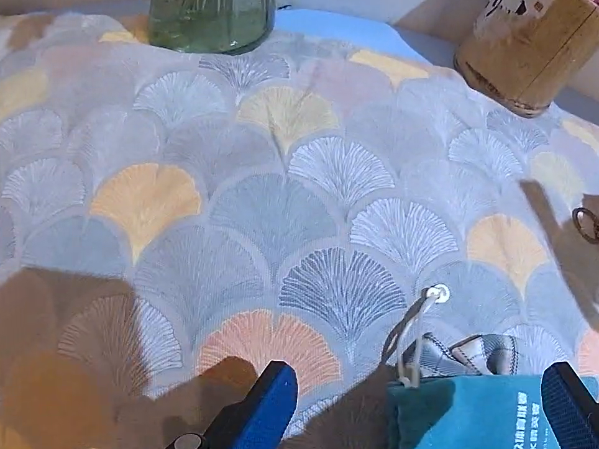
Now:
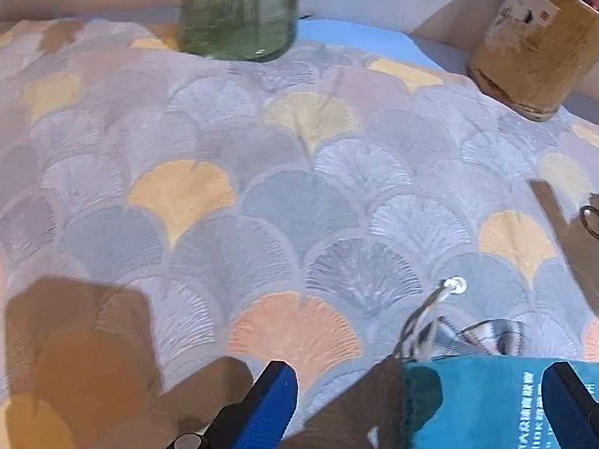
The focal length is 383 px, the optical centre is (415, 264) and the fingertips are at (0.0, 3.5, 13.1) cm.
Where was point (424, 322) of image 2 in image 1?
[408, 339]
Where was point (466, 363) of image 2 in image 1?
[455, 384]
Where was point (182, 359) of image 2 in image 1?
[148, 386]
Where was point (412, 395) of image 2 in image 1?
[399, 420]
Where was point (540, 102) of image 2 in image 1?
[531, 97]
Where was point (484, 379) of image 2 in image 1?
[475, 400]
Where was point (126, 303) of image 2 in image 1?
[89, 324]
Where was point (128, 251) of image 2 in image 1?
[91, 266]
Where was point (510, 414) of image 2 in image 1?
[503, 436]
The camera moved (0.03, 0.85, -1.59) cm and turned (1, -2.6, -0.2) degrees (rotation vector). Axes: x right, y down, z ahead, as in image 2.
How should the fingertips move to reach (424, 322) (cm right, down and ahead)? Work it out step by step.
In image 1: (408, 339)
Lens distortion: small
With the camera's turn undone = (408, 339) rotated by (-1, 2.6, 0.2) degrees = (425, 346)
Disparity in y = 346 - 322 = 24 px
Pixels from centre = 346 - 264 = 82 px
Depth = (focal length * move down - pixels from centre * move ahead) / disparity = (383 * 0.85 - 82 * (-1.59)) / 24 = (325.55 - (-130.38)) / 24 = 455.93 / 24 = 19.0 cm
Right of the camera = (x - centre x) * depth / focal length = (424 - 415) * 19.0 / 383 = 0.4 cm
Down from the camera = (y - centre y) * depth / focal length = (322 - 264) * 19.0 / 383 = 2.9 cm
From the fingertips = (right, down, depth) - fingertips = (0.4, 2.9, 19.0) - (0.0, 3.5, 13.1) = (0.4, -0.6, 5.9) cm
Between the fingers? no
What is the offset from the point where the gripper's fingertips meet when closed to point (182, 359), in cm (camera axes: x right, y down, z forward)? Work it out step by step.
In image 1: (148, 386)
Lens distortion: too large to triangulate
Depth by eye: about 13.3 cm
Right of the camera: about -9.6 cm
Down from the camera: about 3.9 cm
From the fingertips = (right, down, depth) - fingertips = (-9.6, 3.9, 13.3) - (0.0, 3.5, 13.1) = (-9.6, 0.4, 0.2) cm
Between the fingers? no
